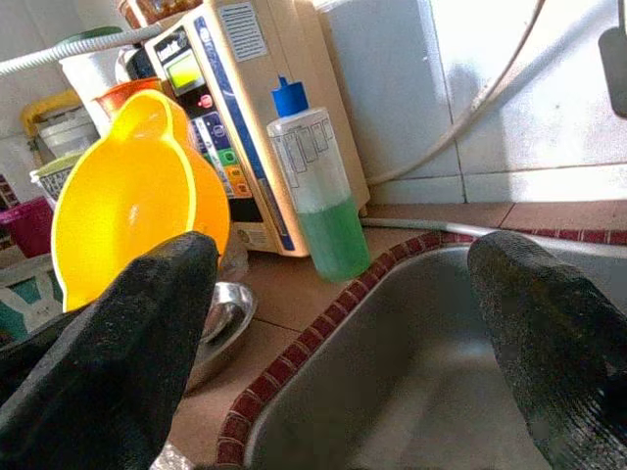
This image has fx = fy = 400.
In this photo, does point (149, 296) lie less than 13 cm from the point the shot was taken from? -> Yep
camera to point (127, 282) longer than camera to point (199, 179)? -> Nope
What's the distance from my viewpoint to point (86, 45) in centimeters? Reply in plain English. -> Point (86, 45) appears at a camera distance of 45.6 cm.
